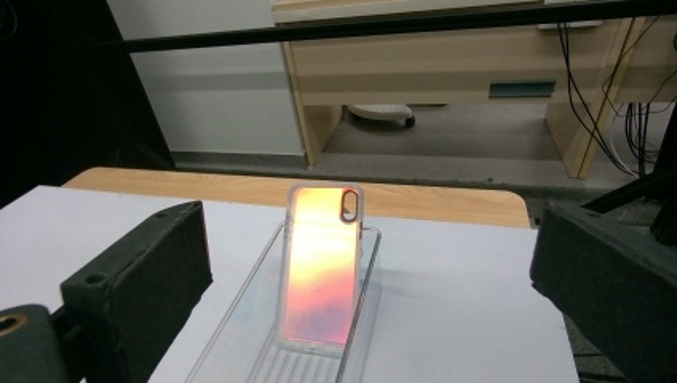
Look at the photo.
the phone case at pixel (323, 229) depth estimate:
32 cm
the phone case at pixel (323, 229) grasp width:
7 cm
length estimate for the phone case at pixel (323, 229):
15 cm
